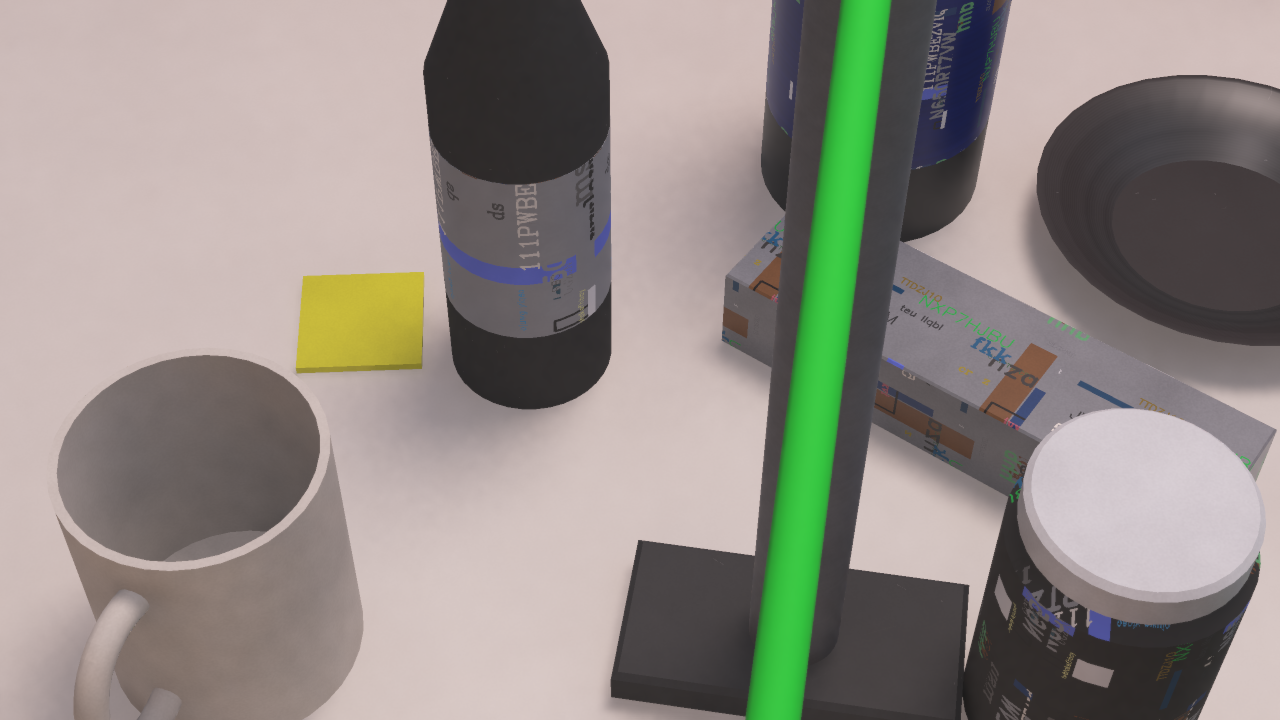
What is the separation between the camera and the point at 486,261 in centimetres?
66.0

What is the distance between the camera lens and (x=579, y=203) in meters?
0.65

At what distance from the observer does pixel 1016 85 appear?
0.83 meters

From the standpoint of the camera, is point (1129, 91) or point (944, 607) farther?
point (1129, 91)

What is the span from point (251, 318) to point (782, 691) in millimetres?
487

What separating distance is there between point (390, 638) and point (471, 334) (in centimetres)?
11.3

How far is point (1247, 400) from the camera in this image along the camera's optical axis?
2.367ft

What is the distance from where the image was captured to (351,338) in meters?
0.73

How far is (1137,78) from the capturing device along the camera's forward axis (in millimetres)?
836

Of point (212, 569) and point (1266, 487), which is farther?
point (1266, 487)

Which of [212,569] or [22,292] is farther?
[22,292]

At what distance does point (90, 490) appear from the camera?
1.999ft

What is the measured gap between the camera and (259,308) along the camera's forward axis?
2.453 ft

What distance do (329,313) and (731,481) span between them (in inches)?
6.62

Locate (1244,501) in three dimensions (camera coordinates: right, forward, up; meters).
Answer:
(0.169, 0.548, -0.040)

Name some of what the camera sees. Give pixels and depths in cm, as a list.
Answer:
- jar (1116,574): 53.2 cm

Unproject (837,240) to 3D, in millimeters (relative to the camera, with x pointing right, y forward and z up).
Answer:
(31, 312, 19)

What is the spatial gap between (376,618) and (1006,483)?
223mm
